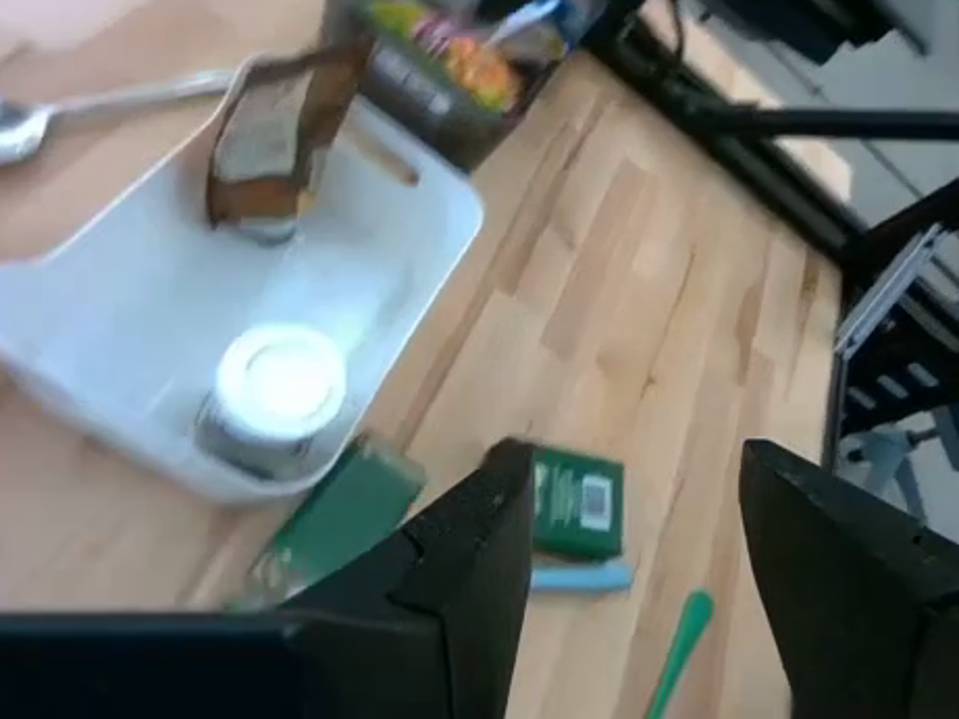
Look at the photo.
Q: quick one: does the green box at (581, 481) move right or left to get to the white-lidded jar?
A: Left
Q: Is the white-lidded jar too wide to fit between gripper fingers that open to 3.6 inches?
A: No
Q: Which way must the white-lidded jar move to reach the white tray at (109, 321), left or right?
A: Left
